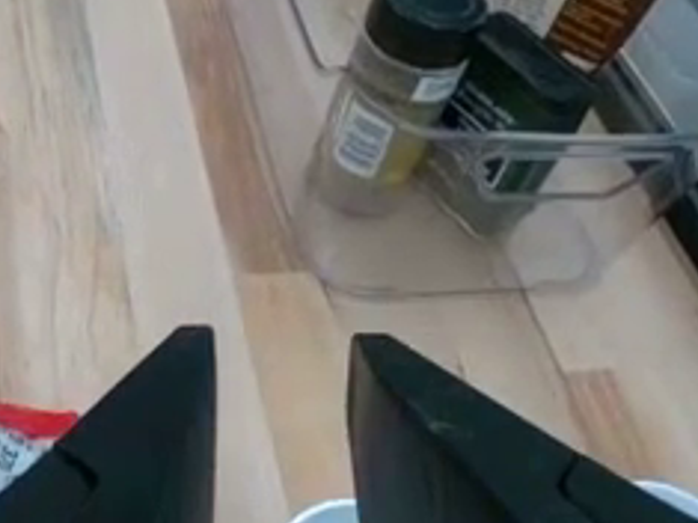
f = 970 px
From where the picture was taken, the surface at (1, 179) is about 400 mm away.
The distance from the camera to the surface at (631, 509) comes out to 70 mm.
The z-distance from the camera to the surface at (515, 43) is 413 mm.
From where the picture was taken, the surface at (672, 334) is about 456 mm away.
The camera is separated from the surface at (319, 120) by 483 mm.
